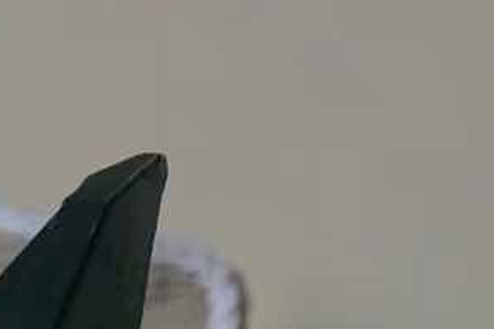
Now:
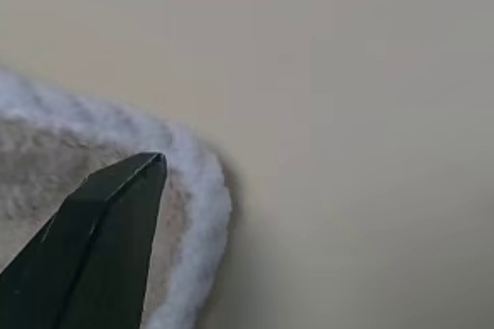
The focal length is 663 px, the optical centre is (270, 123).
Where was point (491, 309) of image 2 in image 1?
[438, 327]
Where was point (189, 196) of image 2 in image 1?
[206, 290]
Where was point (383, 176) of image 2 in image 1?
[340, 255]
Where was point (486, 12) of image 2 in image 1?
[391, 136]
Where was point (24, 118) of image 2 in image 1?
hidden
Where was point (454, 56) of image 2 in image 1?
[374, 168]
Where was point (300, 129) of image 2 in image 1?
[275, 235]
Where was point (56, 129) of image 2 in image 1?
hidden
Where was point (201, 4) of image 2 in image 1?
[190, 170]
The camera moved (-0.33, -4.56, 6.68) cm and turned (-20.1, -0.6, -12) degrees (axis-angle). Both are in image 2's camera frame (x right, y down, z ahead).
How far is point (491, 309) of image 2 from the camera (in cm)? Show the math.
In image 1: (438, 327)
Lens distortion: small
Without the rotation = (438, 327) rotated by (20.1, 0.6, 12) degrees = (416, 119)
Shift in y = 119 − 309 = -190 px
Pixels from centre = 119 − 123 = -4 px
Depth = (focal length × move down − pixels from centre × move ahead) / shift = (663 × (-4.56) − (-4) × 6.68) / (-190) = (-3023.28 − (-26.72)) / (-190) = -2996.56 / (-190) = 15.8 cm
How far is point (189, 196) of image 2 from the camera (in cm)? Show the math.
In image 1: (206, 290)
Lens distortion: small
Without the rotation = (206, 290) rotated by (20.1, 0.6, 12) degrees = (206, 40)
Shift in y = 40 − 196 = -156 px
Pixels from centre = 40 − 123 = -83 px
Depth = (focal length × move down − pixels from centre × move ahead) / shift = (663 × (-4.56) − (-83) × 6.68) / (-156) = (-3023.28 − (-554.44)) / (-156) = -2468.84 / (-156) = 15.8 cm
